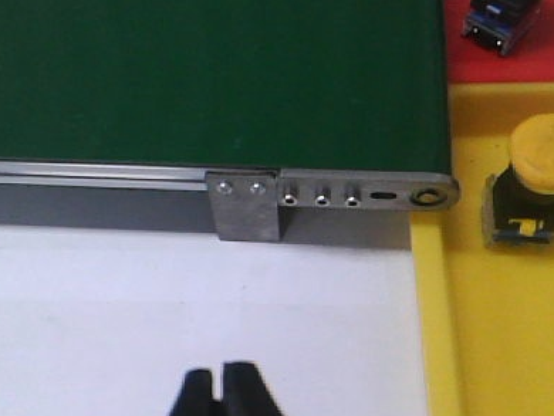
Comparing the point at (195, 391) with the point at (274, 236), the object at greater depth is the point at (274, 236).
The photo places the point at (421, 303) at a depth of 33.4 cm.
The Euclidean distance from the point at (421, 303) to the point at (97, 249) measures 17.4 cm.
The point at (513, 108) has a depth from the camera of 39.3 cm.
Measured point to point, the point at (195, 391) and the point at (51, 210) are 31.3 cm apart.
For the point at (428, 107) versus the point at (51, 210), closer to the camera is the point at (428, 107).
The camera is separated from the point at (97, 249) by 37.9 cm.
